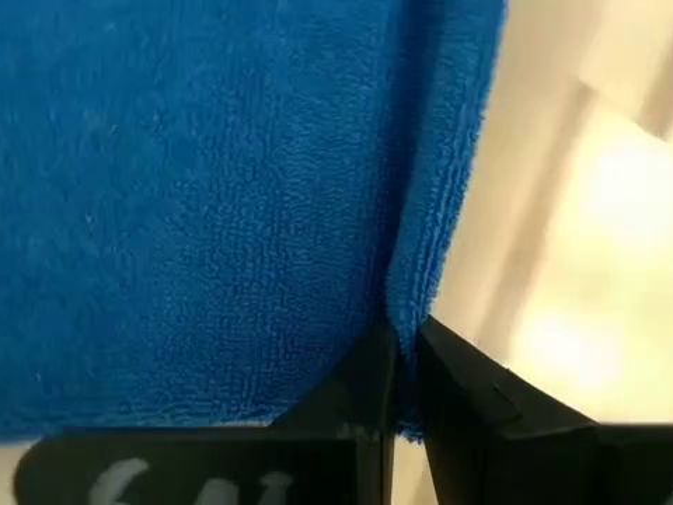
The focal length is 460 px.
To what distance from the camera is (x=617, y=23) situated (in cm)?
14.7

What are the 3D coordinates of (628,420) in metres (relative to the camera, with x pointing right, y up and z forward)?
(0.116, -0.066, 0.171)

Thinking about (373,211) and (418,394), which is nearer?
(418,394)

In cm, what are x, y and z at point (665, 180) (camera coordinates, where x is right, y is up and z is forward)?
(12.4, 2.7, 16.3)

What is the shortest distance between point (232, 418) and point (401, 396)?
1.69 inches

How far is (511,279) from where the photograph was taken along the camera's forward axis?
144mm

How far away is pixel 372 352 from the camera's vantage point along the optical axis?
83mm

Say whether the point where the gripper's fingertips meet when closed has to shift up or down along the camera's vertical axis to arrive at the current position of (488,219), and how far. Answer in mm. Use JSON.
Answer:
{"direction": "up", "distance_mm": 30}

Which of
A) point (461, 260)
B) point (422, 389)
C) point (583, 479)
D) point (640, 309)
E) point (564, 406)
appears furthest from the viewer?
point (640, 309)

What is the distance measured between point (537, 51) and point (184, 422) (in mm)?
145

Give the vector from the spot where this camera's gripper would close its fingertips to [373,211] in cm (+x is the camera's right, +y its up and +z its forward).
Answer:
(-0.6, 3.0, 0.4)

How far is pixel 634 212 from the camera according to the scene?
0.160m

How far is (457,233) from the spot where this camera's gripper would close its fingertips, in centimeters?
4.2

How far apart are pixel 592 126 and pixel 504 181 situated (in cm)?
4.1

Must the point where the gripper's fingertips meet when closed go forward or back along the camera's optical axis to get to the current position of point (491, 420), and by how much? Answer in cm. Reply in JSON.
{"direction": "back", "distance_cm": 5.1}

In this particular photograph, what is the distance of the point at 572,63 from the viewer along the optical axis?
143 millimetres

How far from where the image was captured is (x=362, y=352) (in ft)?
0.272

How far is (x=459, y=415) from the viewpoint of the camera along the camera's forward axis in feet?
0.223

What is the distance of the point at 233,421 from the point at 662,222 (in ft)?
0.548

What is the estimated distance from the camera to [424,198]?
10.8 cm

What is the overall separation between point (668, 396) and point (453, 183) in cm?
15.1

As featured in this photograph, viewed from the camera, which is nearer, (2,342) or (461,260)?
(2,342)

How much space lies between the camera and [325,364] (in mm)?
112

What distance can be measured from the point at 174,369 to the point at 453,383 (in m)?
0.066

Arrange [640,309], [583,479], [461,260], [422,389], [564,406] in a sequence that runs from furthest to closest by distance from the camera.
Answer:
[640,309], [461,260], [422,389], [564,406], [583,479]

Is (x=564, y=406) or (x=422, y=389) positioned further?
(x=422, y=389)

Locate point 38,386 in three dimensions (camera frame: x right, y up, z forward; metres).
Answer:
(-0.064, -0.029, 0.100)
